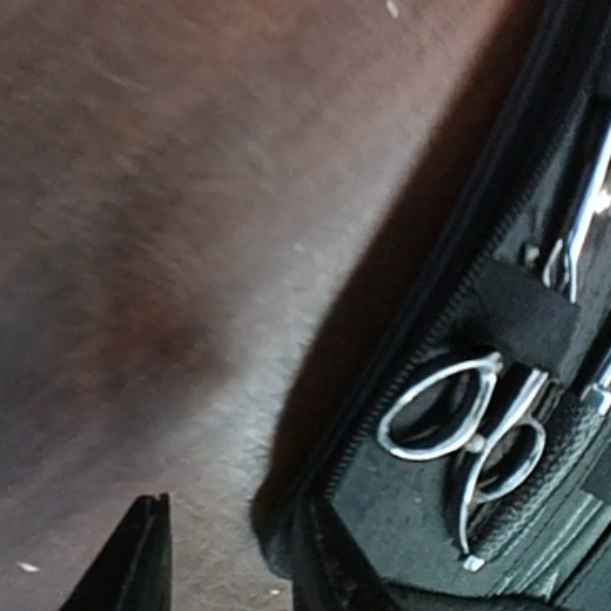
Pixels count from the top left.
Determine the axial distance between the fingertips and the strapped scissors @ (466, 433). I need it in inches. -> 1 in
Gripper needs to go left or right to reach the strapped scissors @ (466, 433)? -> right
